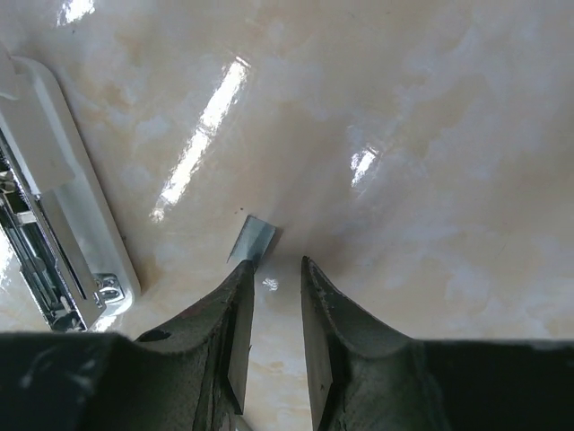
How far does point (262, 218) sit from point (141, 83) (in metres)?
0.067

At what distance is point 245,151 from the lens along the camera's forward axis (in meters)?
0.133

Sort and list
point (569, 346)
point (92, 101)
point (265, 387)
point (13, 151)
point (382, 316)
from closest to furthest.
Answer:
1. point (569, 346)
2. point (13, 151)
3. point (92, 101)
4. point (382, 316)
5. point (265, 387)

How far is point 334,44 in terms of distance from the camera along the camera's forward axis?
0.384 feet

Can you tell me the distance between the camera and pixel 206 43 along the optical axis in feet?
0.390

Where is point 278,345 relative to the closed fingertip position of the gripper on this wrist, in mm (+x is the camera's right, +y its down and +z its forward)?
(0, 41, 20)

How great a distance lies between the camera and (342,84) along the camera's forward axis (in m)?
0.122

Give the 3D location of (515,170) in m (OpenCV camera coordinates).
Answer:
(0.086, -0.018, 0.131)

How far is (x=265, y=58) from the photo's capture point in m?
0.120

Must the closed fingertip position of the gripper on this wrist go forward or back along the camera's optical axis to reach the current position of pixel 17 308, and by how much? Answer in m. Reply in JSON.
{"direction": "forward", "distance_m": 0.019}

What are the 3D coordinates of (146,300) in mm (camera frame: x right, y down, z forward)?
(-65, 38, 162)

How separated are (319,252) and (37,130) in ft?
0.364

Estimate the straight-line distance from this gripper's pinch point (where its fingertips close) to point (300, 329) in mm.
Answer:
37

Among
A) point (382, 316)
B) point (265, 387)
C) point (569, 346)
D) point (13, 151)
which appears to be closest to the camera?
point (569, 346)

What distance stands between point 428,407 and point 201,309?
0.068 metres

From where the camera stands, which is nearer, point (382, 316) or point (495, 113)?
point (495, 113)

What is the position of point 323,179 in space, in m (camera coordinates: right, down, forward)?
(0.014, -0.015, 0.136)

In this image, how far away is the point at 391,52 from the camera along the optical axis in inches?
4.61

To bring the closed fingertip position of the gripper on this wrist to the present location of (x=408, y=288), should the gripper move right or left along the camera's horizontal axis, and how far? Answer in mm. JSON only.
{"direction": "right", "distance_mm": 57}

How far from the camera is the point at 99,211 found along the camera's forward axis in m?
0.137

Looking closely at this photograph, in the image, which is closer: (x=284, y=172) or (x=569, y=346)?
(x=569, y=346)

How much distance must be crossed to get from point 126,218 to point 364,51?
0.112m

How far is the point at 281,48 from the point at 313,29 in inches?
0.48

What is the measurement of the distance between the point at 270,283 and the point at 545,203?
11.5cm

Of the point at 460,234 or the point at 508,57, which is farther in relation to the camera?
the point at 460,234

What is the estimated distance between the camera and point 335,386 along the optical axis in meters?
0.061

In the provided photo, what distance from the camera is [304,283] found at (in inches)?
5.14
